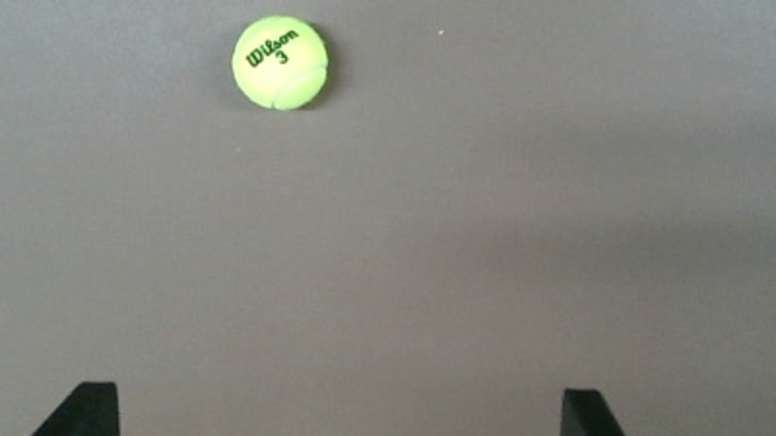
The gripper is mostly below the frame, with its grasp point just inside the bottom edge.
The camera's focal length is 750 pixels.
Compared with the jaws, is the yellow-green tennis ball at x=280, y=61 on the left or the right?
Left.
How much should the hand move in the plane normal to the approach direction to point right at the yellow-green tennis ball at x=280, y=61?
Left 2.6 in, up 3.6 in.
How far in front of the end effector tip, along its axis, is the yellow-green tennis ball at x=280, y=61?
14.5 in.
